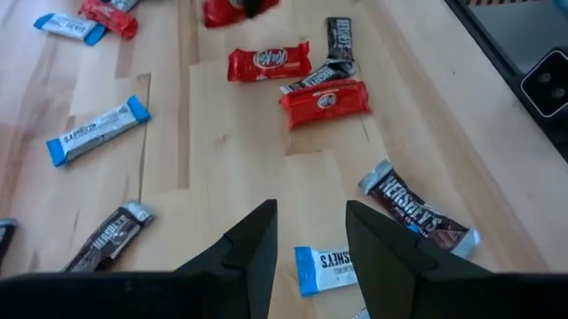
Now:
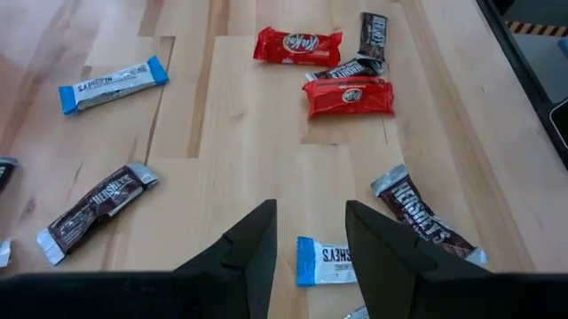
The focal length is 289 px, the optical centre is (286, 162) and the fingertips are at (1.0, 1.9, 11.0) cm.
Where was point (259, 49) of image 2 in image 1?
[232, 71]
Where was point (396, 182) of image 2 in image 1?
[382, 178]
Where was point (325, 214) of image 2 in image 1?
[319, 221]
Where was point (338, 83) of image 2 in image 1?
[312, 91]
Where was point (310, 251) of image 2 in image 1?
[308, 259]
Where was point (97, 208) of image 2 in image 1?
[99, 252]
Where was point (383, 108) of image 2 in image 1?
[360, 107]
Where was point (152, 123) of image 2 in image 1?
[140, 161]
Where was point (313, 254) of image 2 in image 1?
[312, 262]
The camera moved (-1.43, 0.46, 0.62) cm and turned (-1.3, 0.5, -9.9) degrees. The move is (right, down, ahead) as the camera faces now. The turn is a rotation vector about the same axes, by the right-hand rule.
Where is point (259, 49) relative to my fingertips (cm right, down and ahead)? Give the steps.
Same point in image 1: (232, 71)
Lens distortion: small
With the camera's turn undone = (232, 71) rotated by (1.3, -0.5, 9.9) degrees = (246, 55)
Shift in x = 246 - 259 = -13 px
Pixels from centre = 246 - 286 = -40 px
Depth = (focal length * move right - pixels from centre * move ahead) / shift = (289 * (-1.43) - (-40) * 0.62) / (-13) = (-413.27 - (-24.8)) / (-13) = -388.47 / (-13) = 29.9 cm
Right of the camera = (x - centre x) * depth / focal length = (259 - 286) * 29.9 / 289 = -2.8 cm
Down from the camera = (y - centre y) * depth / focal length = (49 - 162) * 29.9 / 289 = -11.7 cm
Offset = (right, down, depth) - fingertips = (-2.8, -11.7, 29.9) - (1.0, 1.9, 11.0) = (-3.8, -13.6, 18.9) cm
Between the fingers? no
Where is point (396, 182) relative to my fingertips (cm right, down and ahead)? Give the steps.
Same point in image 1: (382, 178)
Lens distortion: small
With the camera's turn undone = (382, 178) rotated by (1.3, -0.5, 9.9) degrees = (375, 187)
Shift in x = 375 - 396 = -21 px
Pixels from centre = 375 - 286 = 89 px
Depth = (focal length * move right - pixels from centre * move ahead) / shift = (289 * (-1.43) - 89 * 0.62) / (-21) = (-413.27 - 55.18) / (-21) = -468.45 / (-21) = 22.3 cm
Right of the camera = (x - centre x) * depth / focal length = (396 - 286) * 22.3 / 289 = 8.5 cm
Down from the camera = (y - centre y) * depth / focal length = (182 - 162) * 22.3 / 289 = 1.5 cm
Offset = (right, down, depth) - fingertips = (8.5, 1.5, 22.3) - (1.0, 1.9, 11.0) = (7.5, -0.4, 11.3) cm
Between the fingers? no
